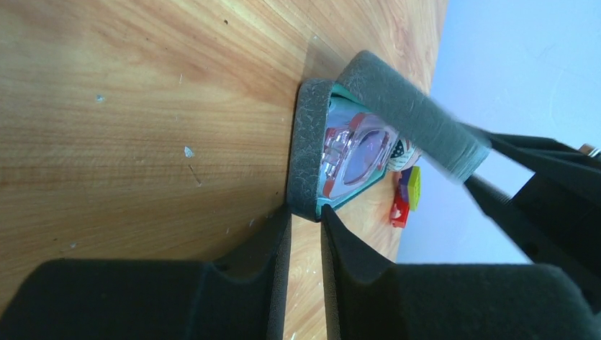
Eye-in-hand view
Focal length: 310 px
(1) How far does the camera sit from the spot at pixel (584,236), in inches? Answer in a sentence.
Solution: The distance from the camera to the spot at pixel (584,236) is 6 inches.
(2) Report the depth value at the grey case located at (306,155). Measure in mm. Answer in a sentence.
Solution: The grey case located at (306,155) appears at a camera distance of 142 millimetres.
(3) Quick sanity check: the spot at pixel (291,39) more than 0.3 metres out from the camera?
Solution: No
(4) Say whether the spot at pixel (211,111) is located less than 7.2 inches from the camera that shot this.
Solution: Yes
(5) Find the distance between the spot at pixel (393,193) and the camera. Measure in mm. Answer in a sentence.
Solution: The range from the camera to the spot at pixel (393,193) is 468 millimetres.
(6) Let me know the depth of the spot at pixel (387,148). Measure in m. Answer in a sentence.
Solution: The spot at pixel (387,148) lies at roughly 0.21 metres from the camera.
